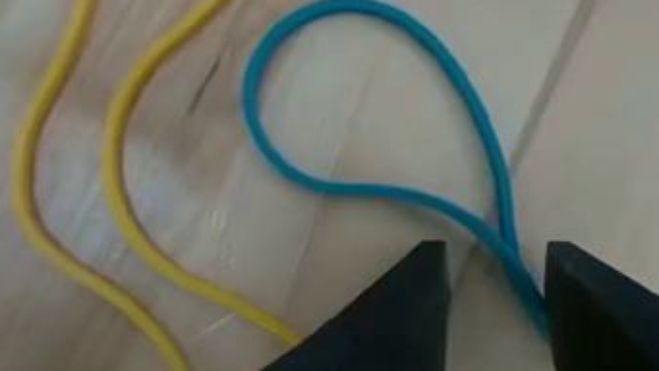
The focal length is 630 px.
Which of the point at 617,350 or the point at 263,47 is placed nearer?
the point at 617,350

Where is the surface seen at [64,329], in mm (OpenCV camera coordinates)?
(-40, 22, 106)

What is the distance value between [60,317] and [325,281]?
41 mm

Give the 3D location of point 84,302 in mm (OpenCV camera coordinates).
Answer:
(-38, 18, 107)

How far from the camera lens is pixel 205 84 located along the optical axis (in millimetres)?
110

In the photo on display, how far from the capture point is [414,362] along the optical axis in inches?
2.73

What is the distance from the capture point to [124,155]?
109 mm

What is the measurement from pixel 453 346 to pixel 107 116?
69 millimetres

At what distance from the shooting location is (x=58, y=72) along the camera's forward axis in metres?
0.11

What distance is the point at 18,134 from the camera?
109 mm

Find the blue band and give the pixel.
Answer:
[381, 138]

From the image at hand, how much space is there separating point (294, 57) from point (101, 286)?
4.8 cm

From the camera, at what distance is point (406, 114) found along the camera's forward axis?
10.9 centimetres

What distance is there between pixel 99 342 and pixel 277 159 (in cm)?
4.0

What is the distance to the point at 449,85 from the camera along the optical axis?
4.31 inches

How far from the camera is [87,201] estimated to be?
0.11 metres
